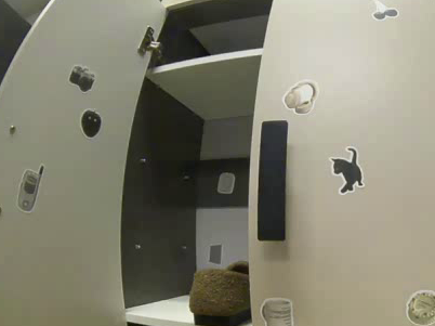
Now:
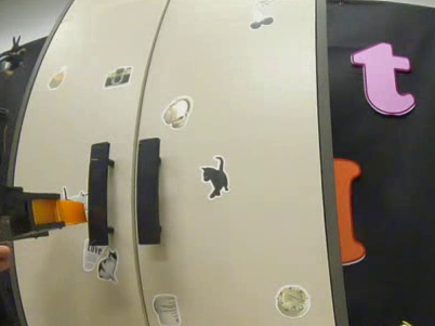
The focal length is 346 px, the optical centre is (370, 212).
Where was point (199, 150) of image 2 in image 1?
[327, 139]
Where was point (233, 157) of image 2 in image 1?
[365, 149]
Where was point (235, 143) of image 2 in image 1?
[366, 134]
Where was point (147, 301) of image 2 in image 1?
[257, 306]
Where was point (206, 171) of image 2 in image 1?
[336, 163]
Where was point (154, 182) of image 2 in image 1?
[280, 172]
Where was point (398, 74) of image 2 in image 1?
out of view
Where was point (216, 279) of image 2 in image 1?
[341, 281]
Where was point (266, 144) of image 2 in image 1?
[403, 138]
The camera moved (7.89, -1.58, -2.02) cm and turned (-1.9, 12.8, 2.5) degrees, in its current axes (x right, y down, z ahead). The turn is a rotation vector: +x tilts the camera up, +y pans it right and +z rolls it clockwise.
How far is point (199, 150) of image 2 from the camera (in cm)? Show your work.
Match in image 1: (327, 139)
Lens distortion: too large to triangulate
Estimated depth: about 41.1 cm
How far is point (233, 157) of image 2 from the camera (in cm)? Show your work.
Match in image 1: (365, 149)
Lens distortion: too large to triangulate
Estimated depth: about 42.0 cm
